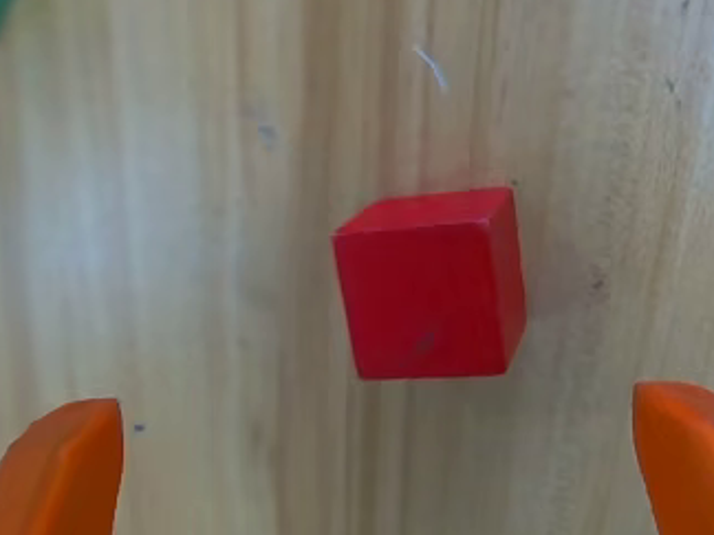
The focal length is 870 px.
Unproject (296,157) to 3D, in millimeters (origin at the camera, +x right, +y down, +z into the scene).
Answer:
(-18, -32, 259)

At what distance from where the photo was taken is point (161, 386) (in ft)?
0.980

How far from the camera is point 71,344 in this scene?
12.02 inches

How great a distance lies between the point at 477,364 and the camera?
0.217 m

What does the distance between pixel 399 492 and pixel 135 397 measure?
10.0cm

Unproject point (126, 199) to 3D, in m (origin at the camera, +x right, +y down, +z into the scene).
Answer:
(-0.074, -0.022, 0.281)

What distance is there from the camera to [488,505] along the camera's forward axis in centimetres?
27.3

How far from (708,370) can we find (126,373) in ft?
0.619

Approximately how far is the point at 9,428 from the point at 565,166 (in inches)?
8.99

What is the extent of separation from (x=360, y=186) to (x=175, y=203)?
2.43 inches

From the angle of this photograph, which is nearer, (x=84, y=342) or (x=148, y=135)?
(x=148, y=135)

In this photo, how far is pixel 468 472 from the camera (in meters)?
0.272

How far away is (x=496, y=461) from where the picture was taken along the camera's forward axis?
0.268m

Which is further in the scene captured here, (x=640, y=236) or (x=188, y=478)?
(x=188, y=478)

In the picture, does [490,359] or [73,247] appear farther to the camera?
[73,247]

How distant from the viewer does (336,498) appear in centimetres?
29.0

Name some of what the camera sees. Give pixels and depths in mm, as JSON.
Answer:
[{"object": "red cube", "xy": [433, 280], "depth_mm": 213}]

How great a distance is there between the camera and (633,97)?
0.746 ft
